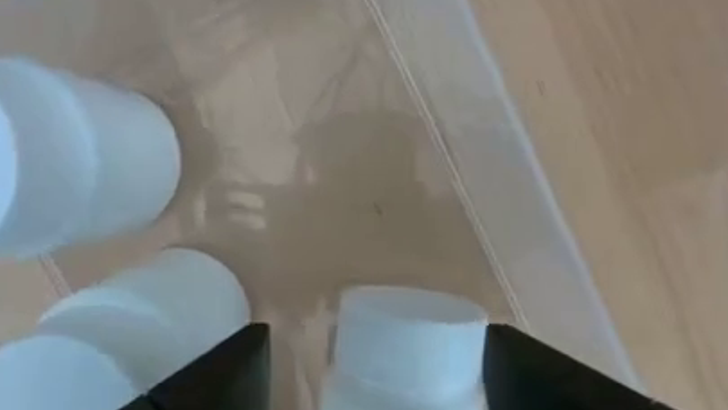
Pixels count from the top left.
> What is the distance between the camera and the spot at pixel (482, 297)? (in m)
0.167
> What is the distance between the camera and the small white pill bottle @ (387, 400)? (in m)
0.111
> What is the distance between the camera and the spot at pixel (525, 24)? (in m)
0.161
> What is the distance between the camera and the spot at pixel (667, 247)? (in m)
0.166
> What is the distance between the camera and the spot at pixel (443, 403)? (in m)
0.112
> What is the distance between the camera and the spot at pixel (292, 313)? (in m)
0.167
